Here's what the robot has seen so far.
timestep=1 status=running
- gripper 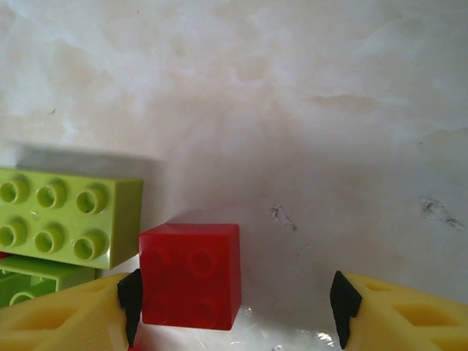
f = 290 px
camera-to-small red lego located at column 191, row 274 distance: 3.7 inches
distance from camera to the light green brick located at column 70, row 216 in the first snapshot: 4.1 inches
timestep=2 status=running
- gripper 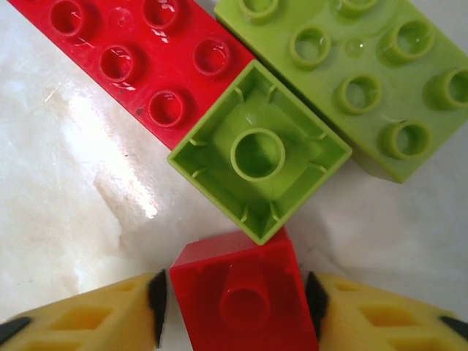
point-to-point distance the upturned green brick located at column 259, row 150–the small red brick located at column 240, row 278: 1.4 inches
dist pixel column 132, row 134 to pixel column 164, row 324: 2.6 inches
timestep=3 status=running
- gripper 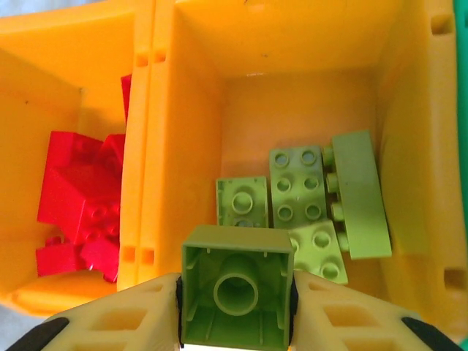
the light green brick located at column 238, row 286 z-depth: 3.6 inches
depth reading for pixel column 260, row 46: 6.3 inches
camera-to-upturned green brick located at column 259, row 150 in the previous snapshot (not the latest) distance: 3.2 inches
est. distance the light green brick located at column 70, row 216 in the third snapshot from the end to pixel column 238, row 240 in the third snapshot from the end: 2.4 inches
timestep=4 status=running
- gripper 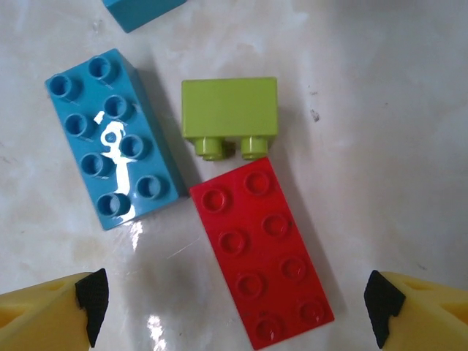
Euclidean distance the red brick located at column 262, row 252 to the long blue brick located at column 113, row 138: 2.7 inches
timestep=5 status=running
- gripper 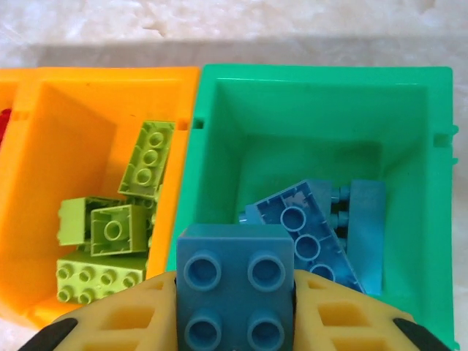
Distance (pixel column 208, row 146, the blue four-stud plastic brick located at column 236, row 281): 3.6 inches
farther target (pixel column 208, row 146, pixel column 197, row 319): Pixel column 208, row 146
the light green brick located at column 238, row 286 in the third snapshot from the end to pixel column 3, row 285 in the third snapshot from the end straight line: 6.6 inches
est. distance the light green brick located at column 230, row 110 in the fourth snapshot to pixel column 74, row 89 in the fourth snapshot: 2.4 inches
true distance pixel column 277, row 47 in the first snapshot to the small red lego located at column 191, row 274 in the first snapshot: 3.4 inches
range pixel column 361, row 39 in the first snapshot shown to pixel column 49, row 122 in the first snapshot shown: 5.1 inches
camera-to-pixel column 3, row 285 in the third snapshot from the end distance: 6.9 inches
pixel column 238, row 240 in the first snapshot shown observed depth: 4.2 inches
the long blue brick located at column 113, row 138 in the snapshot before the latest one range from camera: 4.3 inches
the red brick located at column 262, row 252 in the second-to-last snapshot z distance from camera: 4.1 inches
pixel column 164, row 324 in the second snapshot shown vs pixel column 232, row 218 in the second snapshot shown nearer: Pixel column 232, row 218 in the second snapshot shown
